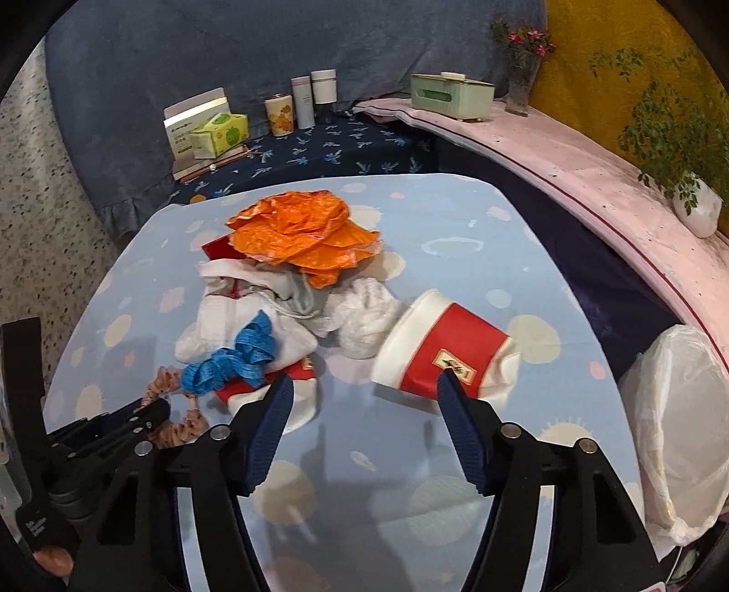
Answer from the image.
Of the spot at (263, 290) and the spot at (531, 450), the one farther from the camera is the spot at (263, 290).
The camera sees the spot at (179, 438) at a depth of 16.1 centimeters.
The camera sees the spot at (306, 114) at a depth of 76.2 centimeters.
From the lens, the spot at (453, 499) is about 14.1 centimeters away.
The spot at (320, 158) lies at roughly 58.2 centimeters from the camera.
